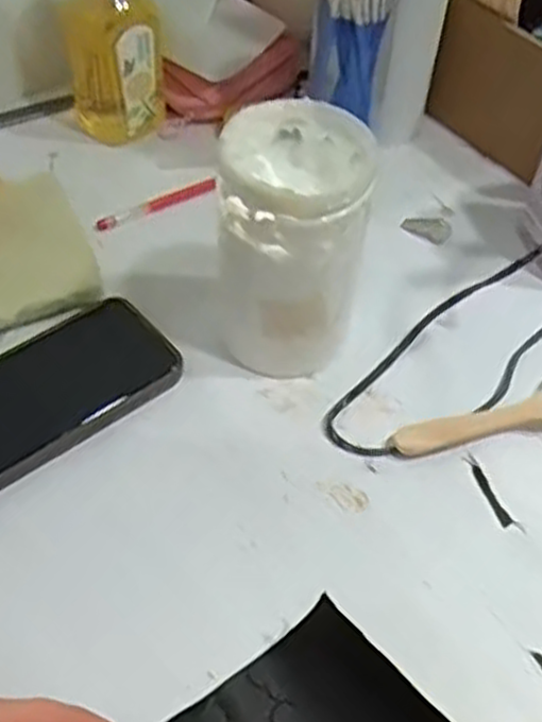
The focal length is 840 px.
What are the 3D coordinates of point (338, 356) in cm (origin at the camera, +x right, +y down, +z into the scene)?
(4.2, -0.3, 53.1)

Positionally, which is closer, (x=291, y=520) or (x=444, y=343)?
(x=291, y=520)

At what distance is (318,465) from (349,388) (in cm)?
6.2

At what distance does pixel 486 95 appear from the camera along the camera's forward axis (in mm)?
649

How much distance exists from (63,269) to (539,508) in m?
0.326

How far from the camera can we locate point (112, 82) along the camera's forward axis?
0.640 m

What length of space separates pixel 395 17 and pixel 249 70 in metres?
0.137

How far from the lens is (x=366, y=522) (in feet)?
1.488

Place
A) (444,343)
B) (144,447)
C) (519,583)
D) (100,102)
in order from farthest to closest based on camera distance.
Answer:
1. (100,102)
2. (444,343)
3. (144,447)
4. (519,583)

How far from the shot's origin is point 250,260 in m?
0.465

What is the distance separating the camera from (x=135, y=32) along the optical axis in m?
0.606

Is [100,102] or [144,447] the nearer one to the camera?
[144,447]

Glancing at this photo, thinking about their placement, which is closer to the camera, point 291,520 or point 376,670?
point 376,670

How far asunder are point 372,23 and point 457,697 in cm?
41.3

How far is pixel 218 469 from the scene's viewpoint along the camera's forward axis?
47.0 centimetres

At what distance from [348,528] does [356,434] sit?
63 mm

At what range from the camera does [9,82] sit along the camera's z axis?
28.37 inches

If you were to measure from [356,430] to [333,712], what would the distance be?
167 mm

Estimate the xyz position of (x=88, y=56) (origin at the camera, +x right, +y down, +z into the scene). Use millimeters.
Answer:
(-133, -221, 629)

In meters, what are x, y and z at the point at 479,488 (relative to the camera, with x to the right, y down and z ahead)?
(0.118, 0.073, 0.473)

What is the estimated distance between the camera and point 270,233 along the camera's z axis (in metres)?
0.436

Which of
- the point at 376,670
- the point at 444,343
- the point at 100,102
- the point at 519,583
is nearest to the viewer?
the point at 376,670

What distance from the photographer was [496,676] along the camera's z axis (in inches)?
15.88
